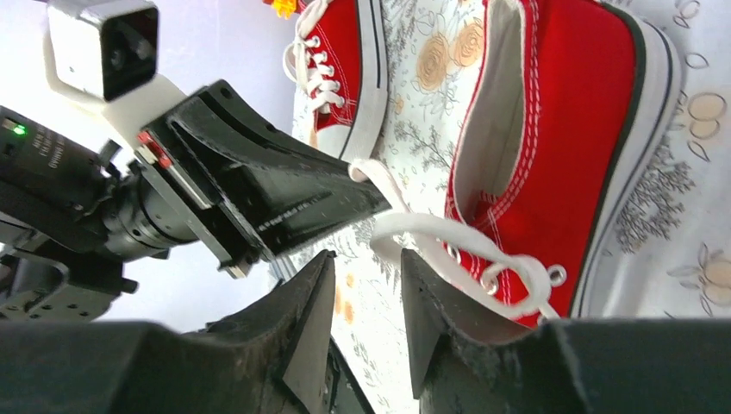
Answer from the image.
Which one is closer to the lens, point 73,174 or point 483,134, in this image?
Point 483,134 is the nearer one.

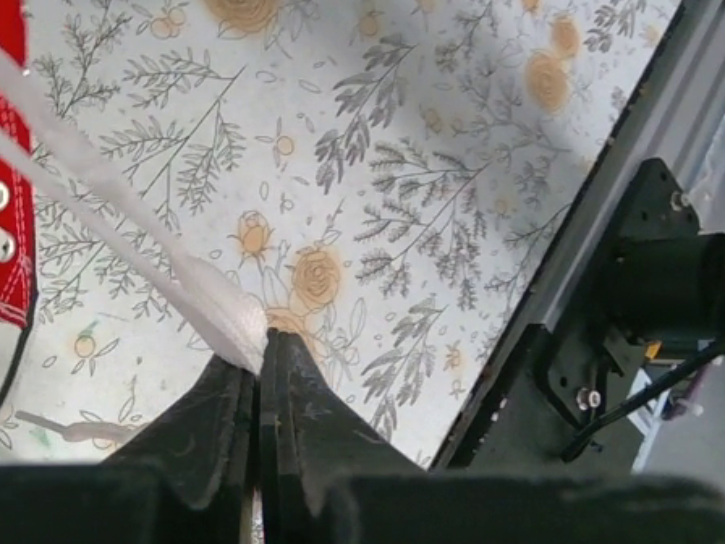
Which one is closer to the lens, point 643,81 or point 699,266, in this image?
Point 699,266 is the nearer one.

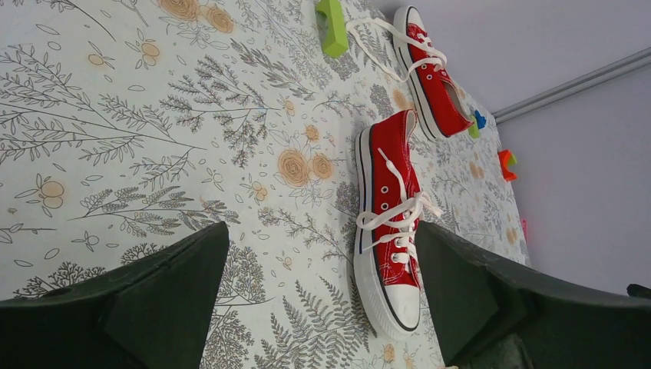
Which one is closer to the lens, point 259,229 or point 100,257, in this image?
Point 100,257 is the nearer one.

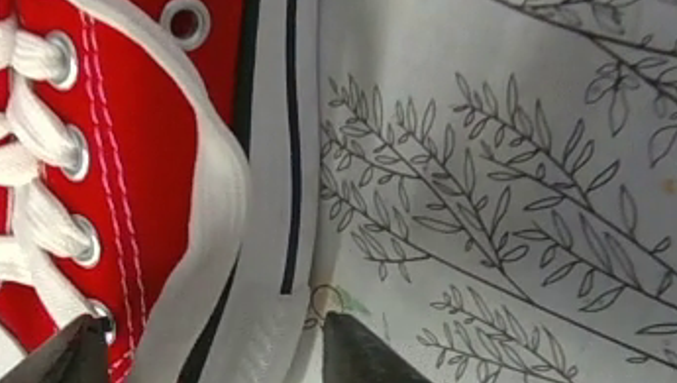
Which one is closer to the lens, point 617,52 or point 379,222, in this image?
Point 617,52 is the nearer one.

